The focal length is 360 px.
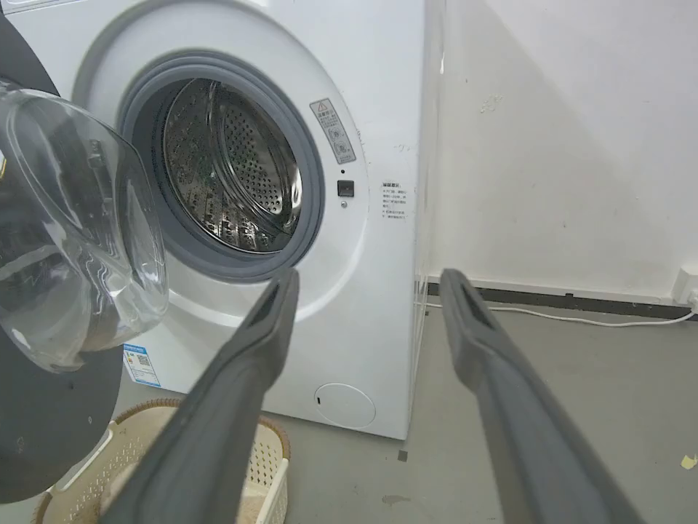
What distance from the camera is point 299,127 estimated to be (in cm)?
44.8

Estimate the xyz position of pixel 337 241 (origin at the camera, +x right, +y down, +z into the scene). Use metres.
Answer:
(-0.016, -0.029, 0.506)

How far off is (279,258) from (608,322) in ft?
2.951

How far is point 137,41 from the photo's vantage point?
45.8cm

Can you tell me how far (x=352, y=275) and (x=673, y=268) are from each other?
89.4 centimetres

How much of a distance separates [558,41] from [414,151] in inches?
23.40

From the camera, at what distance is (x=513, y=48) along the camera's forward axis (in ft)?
2.471

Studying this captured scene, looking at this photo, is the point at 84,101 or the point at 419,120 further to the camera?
the point at 84,101

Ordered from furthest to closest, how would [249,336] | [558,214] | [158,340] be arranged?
[558,214] → [158,340] → [249,336]

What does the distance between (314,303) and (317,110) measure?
278mm

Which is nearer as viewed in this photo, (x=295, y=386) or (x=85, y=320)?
(x=85, y=320)

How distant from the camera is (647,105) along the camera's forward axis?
732 millimetres

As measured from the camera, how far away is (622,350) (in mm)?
833

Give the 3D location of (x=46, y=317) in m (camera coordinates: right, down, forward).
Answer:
(-0.253, 0.046, 0.300)

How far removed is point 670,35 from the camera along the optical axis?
665 millimetres

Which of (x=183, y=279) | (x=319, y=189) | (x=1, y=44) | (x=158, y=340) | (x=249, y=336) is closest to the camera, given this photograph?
(x=249, y=336)

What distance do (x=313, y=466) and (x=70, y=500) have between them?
0.352 meters

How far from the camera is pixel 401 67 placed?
37.1 centimetres

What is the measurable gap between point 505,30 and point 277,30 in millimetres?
587

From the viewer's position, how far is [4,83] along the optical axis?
11.71 inches

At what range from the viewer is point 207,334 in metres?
0.643

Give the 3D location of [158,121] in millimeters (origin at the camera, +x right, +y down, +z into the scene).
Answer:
(-297, -219, 558)

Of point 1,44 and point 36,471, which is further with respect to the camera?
point 1,44
